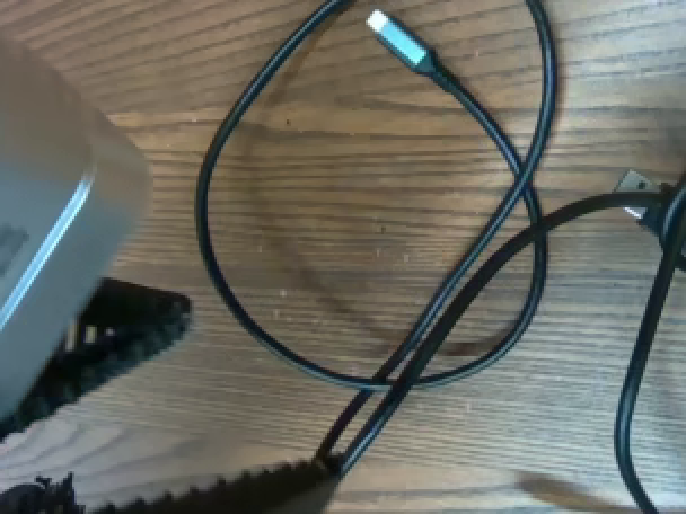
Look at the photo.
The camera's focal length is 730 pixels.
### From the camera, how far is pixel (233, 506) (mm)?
approx. 140 mm

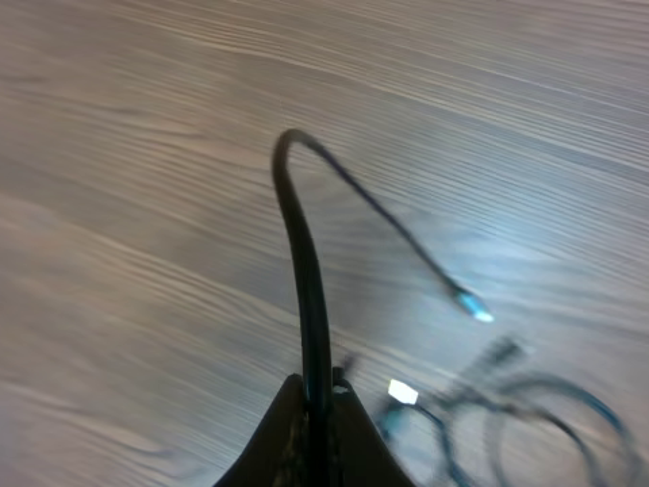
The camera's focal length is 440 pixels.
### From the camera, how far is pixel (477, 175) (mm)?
approx. 374 mm

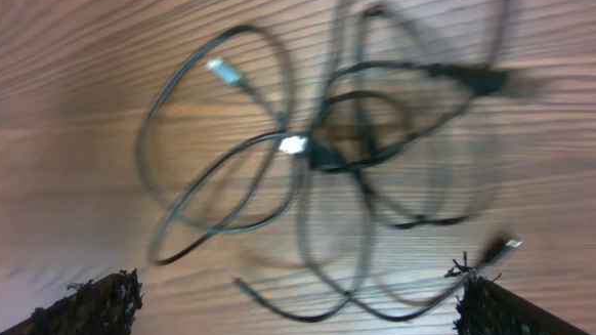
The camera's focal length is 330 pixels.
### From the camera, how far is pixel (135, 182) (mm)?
approx. 329 mm

